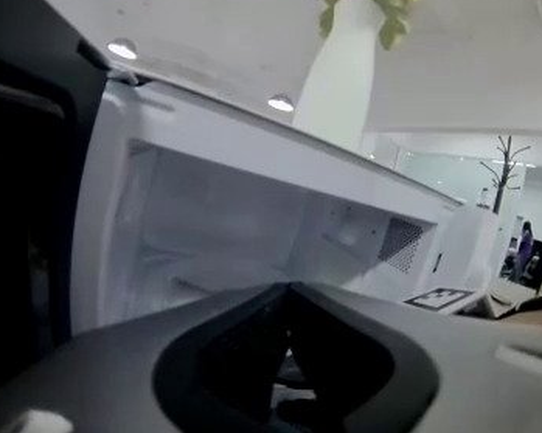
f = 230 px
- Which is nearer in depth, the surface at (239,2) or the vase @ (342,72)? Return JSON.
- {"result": "vase @ (342,72)"}
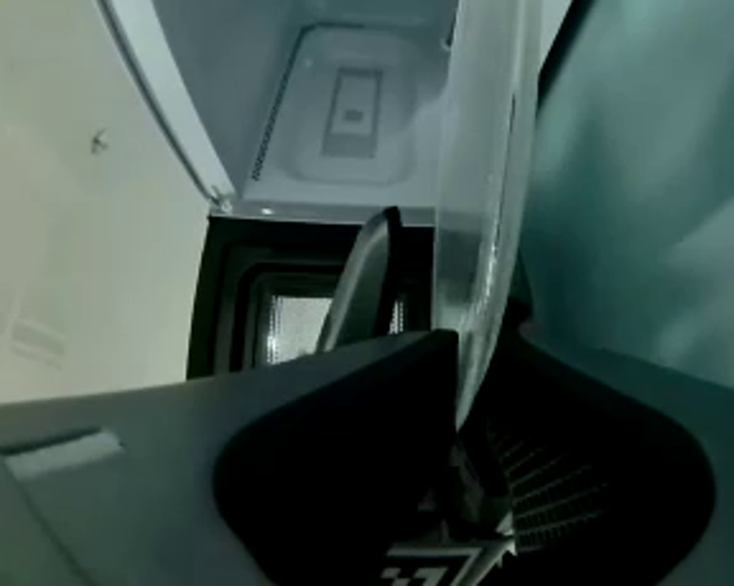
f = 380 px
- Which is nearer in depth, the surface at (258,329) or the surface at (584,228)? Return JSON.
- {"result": "surface at (584,228)"}
